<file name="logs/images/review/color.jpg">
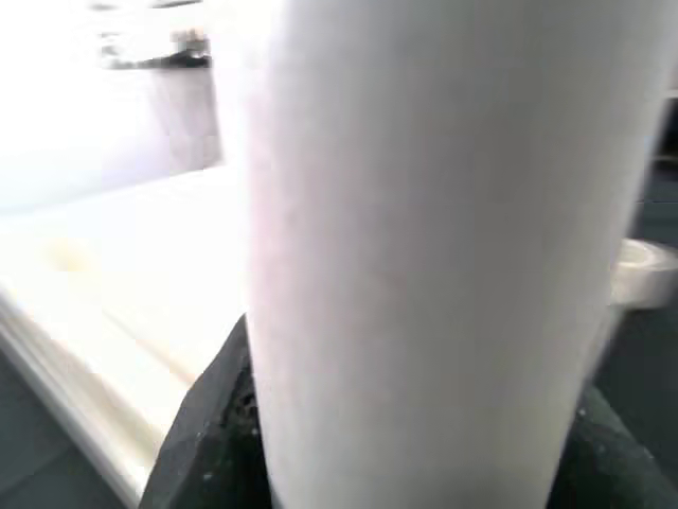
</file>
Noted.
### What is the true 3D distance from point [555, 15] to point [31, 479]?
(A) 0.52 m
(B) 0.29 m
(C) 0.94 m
(B) 0.29 m

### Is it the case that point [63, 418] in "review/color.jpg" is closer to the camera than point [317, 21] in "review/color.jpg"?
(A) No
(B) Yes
(A) No

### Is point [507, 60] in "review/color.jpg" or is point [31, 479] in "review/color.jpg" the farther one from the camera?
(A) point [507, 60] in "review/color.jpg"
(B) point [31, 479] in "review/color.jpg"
(B) point [31, 479] in "review/color.jpg"

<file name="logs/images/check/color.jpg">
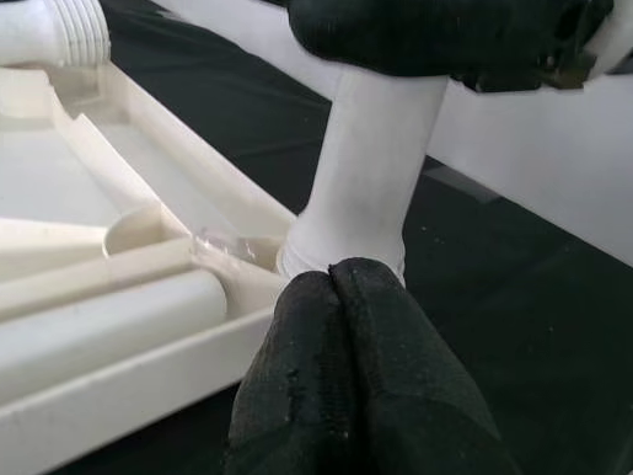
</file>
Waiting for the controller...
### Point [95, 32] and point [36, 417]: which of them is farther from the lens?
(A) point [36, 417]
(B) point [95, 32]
(B) point [95, 32]

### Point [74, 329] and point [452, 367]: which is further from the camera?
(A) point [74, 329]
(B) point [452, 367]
(A) point [74, 329]

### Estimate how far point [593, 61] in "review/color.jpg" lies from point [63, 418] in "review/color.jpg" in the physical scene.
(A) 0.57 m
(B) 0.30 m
(B) 0.30 m

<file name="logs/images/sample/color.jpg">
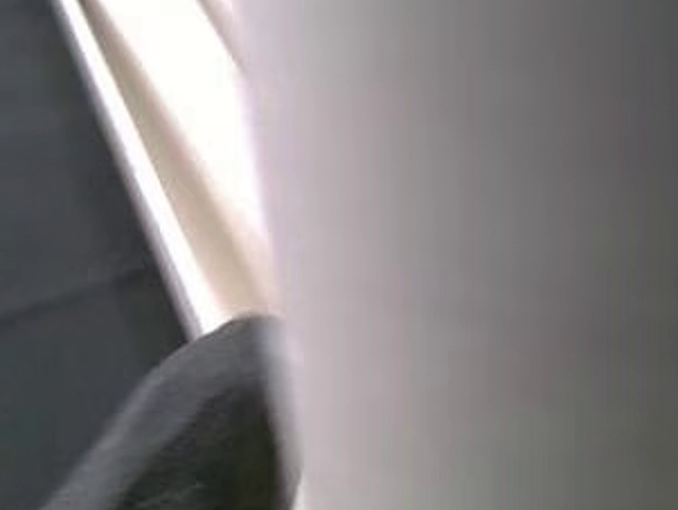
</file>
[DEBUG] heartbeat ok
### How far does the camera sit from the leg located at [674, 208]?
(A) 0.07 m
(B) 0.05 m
(B) 0.05 m

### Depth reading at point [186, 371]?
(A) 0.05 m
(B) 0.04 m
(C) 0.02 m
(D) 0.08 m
(D) 0.08 m

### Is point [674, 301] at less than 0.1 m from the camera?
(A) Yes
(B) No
(A) Yes

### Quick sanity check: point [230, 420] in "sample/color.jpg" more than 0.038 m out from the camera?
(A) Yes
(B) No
(A) Yes

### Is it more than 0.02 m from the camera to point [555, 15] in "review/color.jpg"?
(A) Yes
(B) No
(A) Yes

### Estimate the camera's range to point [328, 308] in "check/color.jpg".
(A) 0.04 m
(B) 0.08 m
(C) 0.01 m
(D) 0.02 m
(B) 0.08 m

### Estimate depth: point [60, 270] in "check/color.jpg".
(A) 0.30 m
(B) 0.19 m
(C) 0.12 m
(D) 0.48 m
(B) 0.19 m

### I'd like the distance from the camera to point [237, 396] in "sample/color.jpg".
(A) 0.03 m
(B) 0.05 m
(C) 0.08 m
(C) 0.08 m

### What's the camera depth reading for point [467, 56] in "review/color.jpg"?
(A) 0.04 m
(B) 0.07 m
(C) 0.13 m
(A) 0.04 m

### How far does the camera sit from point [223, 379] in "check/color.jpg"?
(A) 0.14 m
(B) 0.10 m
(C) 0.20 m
(C) 0.20 m

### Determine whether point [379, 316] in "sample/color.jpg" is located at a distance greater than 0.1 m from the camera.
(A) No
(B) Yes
(A) No

